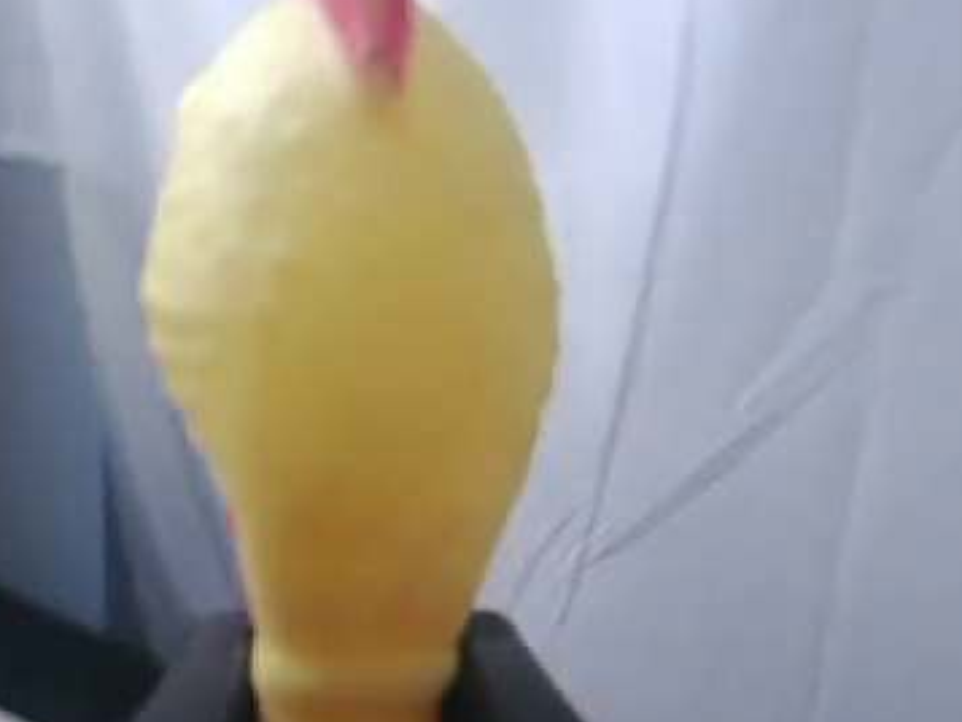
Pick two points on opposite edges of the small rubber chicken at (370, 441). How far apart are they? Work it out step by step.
Actual span ≈ 2.6 cm
Opposite edges: (213, 464), (539, 418)
Span in the image = √((539 - 213)² + (464 - 418)²) = 329 px
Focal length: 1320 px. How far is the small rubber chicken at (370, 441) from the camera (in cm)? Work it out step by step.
Distance = focal length × actual span / span in the image = 1320 × 2.6 / 329 = 10.4 cm
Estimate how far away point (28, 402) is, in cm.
119.0
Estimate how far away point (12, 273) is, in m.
1.15
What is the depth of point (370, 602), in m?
0.10
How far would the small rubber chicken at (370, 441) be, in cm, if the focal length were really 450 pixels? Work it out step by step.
Distance = focal length × actual span / span in the image = 450 × 2.6 / 329 = 3.6 cm
